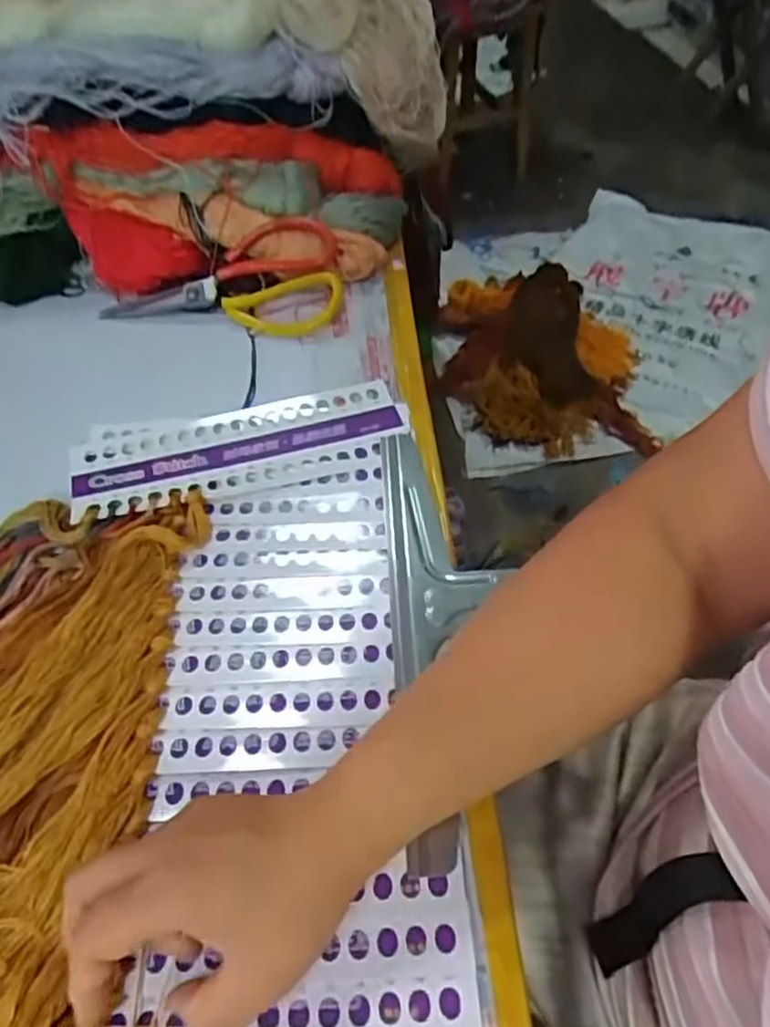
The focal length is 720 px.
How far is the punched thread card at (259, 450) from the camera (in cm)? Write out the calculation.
Edges: (70, 479), (409, 425)
Real size: about 25.4 cm
Size in pixels = sqrt((409 - 70)^2 + (479 - 425)^2) = 343 px
Distance from the camera = focal length * real size / size in pixels = 720 * 25.4 / 343 = 53.3 cm
